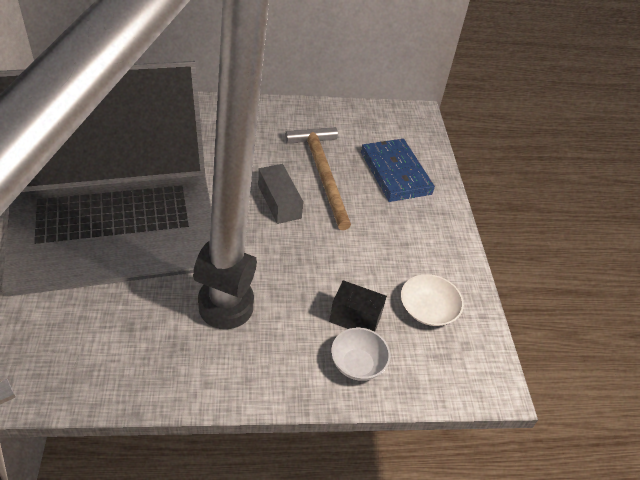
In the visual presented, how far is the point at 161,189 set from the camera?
4.008 ft

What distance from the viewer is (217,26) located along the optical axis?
135.3cm

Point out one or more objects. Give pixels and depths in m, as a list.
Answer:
- laptop (116, 190): 1.210 m
- box (397, 170): 1.307 m

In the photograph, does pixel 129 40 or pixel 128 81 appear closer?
pixel 129 40

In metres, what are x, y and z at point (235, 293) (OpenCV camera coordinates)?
(-0.127, 0.081, 0.964)

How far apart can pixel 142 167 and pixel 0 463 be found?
0.764 metres

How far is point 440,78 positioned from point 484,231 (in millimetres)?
778

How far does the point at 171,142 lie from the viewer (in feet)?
4.001

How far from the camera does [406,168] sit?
4.312 feet

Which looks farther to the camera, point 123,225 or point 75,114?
point 123,225

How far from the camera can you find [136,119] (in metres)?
1.186

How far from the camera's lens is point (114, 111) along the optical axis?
117.1 centimetres

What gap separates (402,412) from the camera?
3.168 ft

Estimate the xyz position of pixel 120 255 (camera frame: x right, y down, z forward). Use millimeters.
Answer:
(-345, 27, 1104)

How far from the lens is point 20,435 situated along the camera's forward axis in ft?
2.981

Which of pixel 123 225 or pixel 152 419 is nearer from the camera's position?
pixel 152 419

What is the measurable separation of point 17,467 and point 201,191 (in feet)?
2.284

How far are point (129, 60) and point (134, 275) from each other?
2.071ft
